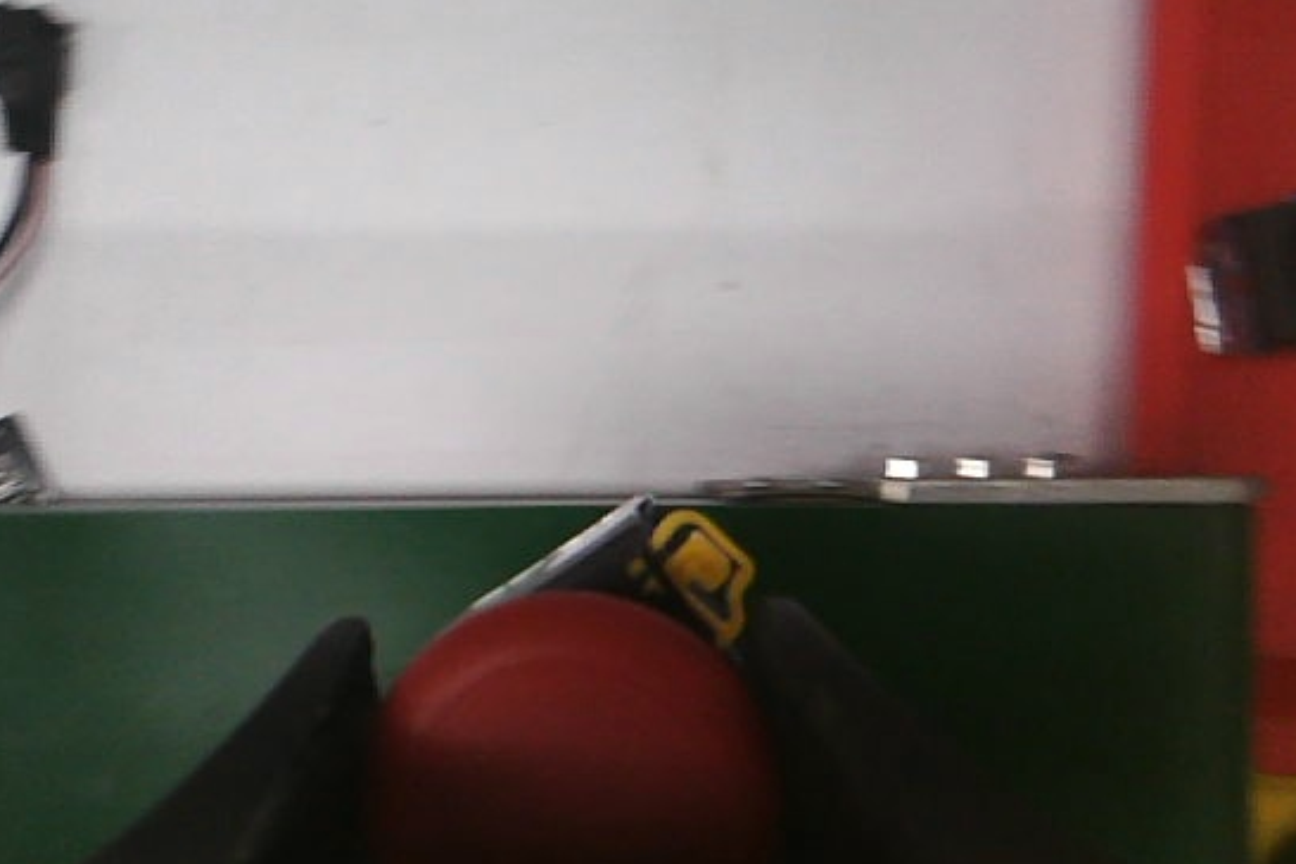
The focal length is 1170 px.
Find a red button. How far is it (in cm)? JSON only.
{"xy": [573, 786], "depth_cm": 9.0}
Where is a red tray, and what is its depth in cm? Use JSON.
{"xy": [1225, 153], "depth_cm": 30.9}
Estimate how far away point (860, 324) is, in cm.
31.4
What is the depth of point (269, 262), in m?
0.322
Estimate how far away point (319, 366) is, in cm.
31.9
